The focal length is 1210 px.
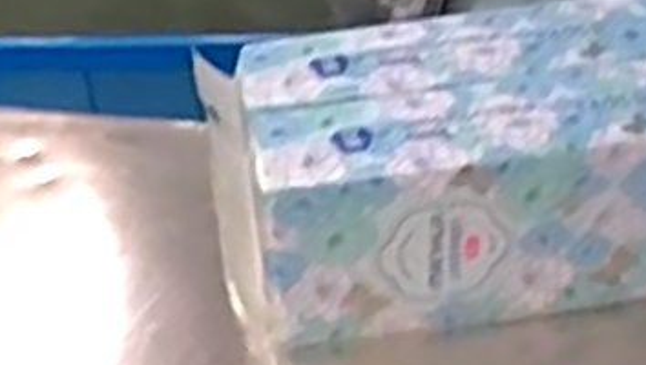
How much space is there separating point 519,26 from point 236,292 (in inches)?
12.05

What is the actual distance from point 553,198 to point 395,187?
118mm

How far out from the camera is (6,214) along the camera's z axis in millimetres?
1061

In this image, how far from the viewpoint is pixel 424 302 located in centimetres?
90.6

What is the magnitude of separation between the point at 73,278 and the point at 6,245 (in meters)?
0.077

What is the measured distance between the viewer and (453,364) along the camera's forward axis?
3.129 feet

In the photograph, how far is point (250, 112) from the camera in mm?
882

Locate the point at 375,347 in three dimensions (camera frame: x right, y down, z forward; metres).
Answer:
(0.040, 0.127, 0.929)

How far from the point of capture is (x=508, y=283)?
906 millimetres

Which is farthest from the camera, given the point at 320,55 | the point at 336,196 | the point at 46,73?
the point at 46,73

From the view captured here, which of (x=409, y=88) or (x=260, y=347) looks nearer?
(x=409, y=88)

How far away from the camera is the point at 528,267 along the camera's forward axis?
0.899m

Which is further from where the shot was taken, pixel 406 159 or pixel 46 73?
pixel 46 73

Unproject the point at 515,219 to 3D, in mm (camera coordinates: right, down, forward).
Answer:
(136, 26, 863)

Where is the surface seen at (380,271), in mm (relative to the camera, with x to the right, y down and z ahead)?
(41, 64, 876)

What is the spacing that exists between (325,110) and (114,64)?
93.7cm

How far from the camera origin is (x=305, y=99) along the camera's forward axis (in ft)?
2.894

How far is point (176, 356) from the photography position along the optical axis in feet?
3.183

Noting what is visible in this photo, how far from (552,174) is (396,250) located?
12.0cm

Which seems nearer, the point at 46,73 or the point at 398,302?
the point at 398,302

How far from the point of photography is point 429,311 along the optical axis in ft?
2.994

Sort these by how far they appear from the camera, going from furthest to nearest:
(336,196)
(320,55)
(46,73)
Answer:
(46,73) → (320,55) → (336,196)

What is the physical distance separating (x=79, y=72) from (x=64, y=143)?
65.8cm
